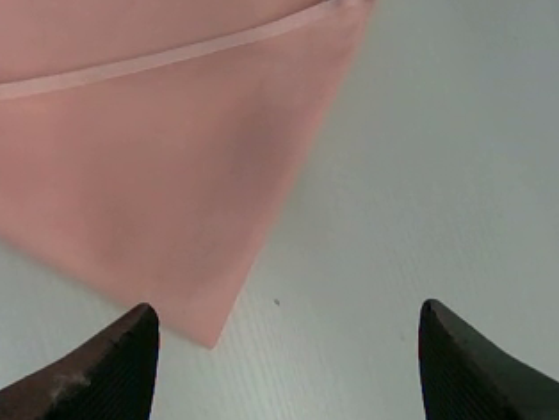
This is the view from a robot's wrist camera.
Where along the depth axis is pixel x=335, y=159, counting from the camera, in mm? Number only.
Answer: 410
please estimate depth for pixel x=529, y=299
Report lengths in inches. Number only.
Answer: 17.7
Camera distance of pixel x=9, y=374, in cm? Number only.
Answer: 34.4
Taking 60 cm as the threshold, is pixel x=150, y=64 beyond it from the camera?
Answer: No.
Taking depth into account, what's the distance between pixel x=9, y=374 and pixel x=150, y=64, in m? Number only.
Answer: 0.175
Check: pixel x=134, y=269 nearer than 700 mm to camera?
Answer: Yes.
